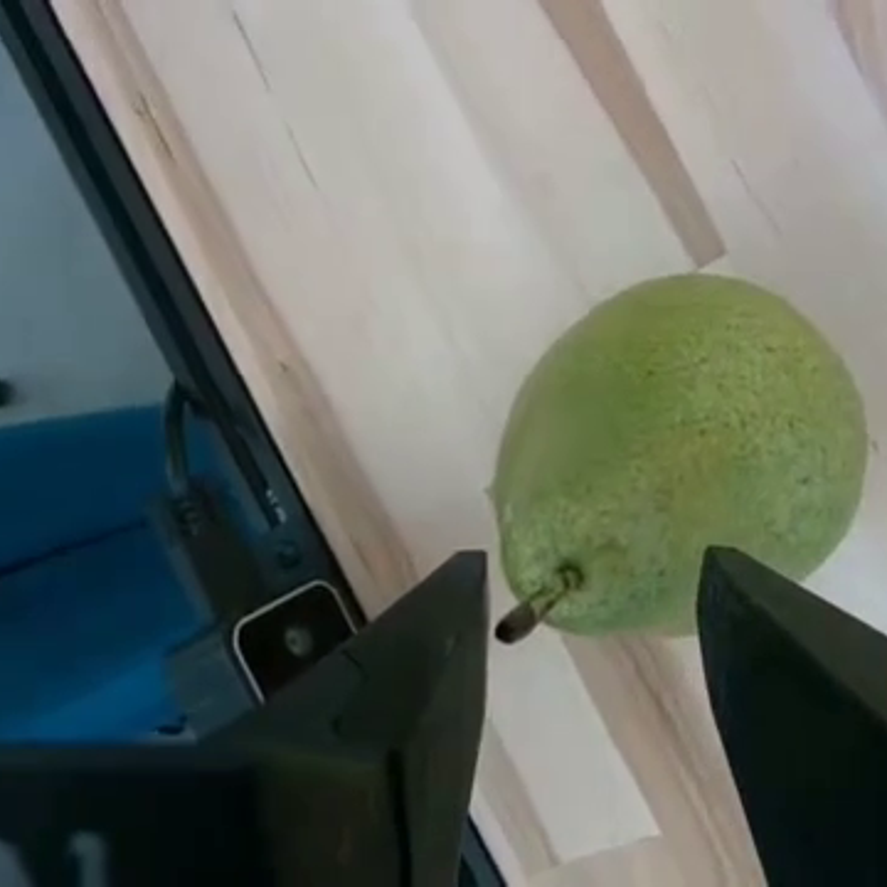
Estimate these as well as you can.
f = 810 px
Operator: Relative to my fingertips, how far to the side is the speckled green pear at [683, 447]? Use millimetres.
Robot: Right by 17 mm
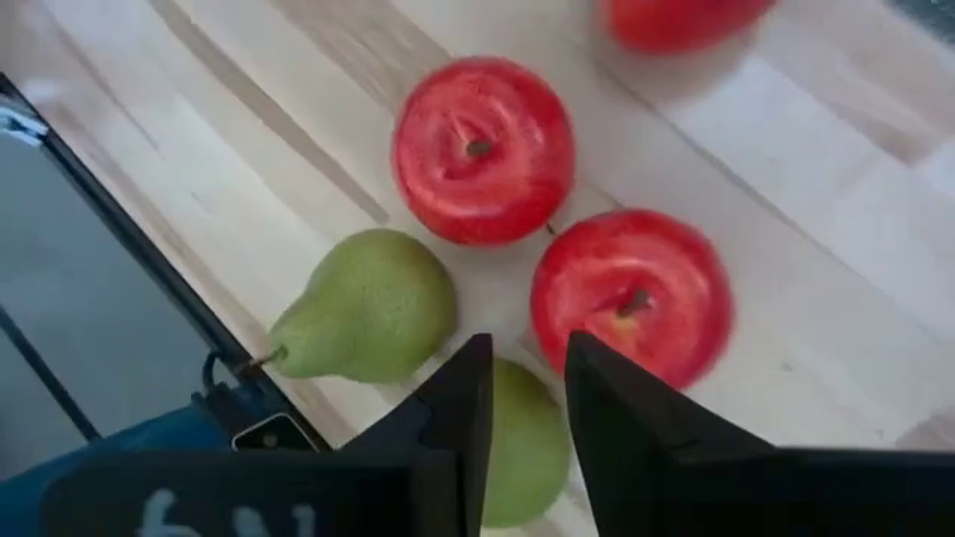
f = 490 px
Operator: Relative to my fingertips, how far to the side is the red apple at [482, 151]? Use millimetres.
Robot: Left by 11 mm
